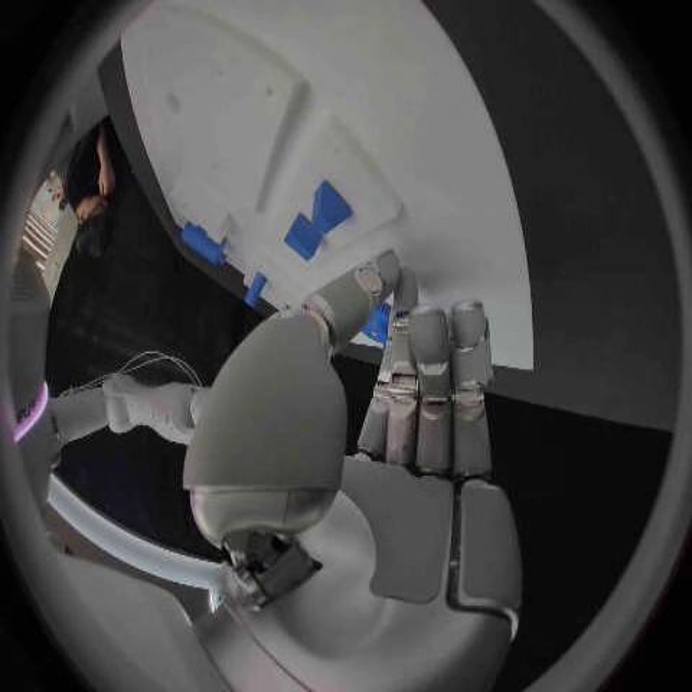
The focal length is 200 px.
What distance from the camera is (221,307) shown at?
27.61 inches

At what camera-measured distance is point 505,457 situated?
28.9 centimetres

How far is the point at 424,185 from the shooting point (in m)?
0.07

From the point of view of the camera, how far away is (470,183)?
63 millimetres

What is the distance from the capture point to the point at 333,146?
0.07 m

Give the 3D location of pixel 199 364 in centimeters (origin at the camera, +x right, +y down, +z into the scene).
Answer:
(-64.3, 5.9, 71.6)

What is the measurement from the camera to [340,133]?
0.217 ft

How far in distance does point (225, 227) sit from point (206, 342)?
2.262 feet

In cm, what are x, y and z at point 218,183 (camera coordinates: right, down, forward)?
(-11.1, -11.1, 12.6)

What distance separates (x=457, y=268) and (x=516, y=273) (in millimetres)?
36

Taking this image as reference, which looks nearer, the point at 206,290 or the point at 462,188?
the point at 462,188

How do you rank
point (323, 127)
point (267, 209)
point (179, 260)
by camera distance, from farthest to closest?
point (179, 260), point (267, 209), point (323, 127)

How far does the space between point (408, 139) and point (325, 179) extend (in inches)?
1.78

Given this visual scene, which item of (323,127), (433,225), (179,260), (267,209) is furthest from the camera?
(179,260)

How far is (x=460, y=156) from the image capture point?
0.06m

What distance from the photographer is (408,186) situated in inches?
3.14

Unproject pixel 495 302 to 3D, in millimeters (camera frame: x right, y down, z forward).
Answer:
(98, -24, 112)

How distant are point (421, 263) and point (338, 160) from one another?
0.07m

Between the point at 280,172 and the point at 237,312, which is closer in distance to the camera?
the point at 280,172

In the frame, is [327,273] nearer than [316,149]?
No

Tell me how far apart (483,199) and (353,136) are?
2.38 inches

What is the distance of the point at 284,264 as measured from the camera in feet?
0.72
